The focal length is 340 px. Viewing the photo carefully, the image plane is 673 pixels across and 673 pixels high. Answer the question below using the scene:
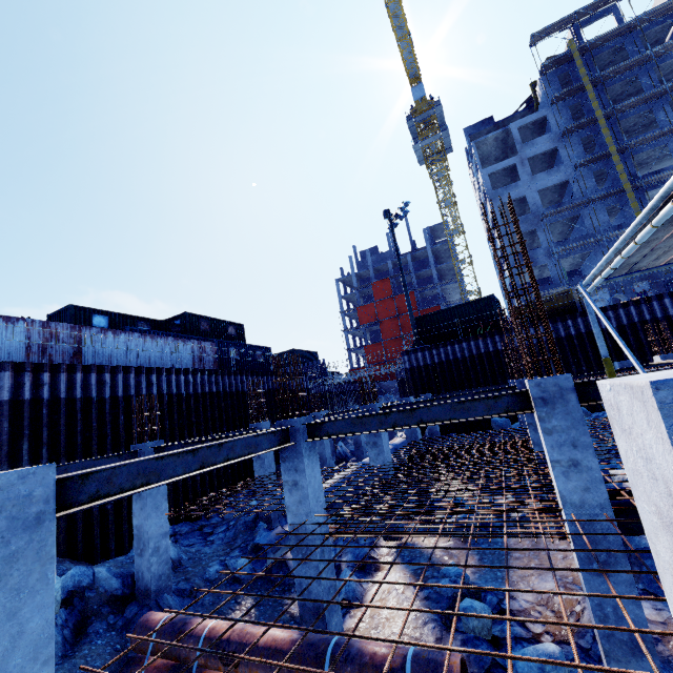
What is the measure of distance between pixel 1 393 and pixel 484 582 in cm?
1452

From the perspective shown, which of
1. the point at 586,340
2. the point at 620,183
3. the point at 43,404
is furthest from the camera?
the point at 620,183

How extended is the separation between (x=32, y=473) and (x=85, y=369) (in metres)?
11.7

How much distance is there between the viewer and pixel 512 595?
7.10 meters

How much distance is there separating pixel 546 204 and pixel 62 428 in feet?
160

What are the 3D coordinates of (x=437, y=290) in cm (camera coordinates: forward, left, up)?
(6300, -1900, 856)

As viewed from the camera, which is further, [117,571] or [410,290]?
[410,290]

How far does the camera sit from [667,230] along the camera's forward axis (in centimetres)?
312

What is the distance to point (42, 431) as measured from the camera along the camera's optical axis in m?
11.0

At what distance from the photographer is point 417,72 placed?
54.2 meters

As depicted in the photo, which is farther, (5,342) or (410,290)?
(410,290)

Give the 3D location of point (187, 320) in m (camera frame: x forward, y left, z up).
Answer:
(23.89, 10.56, 1.16)

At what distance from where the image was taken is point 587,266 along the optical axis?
123 feet

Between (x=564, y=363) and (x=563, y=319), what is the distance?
2.65m

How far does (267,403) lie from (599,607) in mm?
18921

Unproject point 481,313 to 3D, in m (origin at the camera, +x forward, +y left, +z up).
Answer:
(23.20, -9.97, 1.56)

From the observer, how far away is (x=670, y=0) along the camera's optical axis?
1232 inches

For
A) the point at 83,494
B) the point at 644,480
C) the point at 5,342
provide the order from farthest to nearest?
the point at 5,342 → the point at 83,494 → the point at 644,480

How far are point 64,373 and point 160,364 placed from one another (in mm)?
6293

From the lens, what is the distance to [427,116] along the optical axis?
53.5 m

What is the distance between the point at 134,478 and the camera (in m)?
4.16

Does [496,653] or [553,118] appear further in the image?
[553,118]

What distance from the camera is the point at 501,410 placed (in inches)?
228
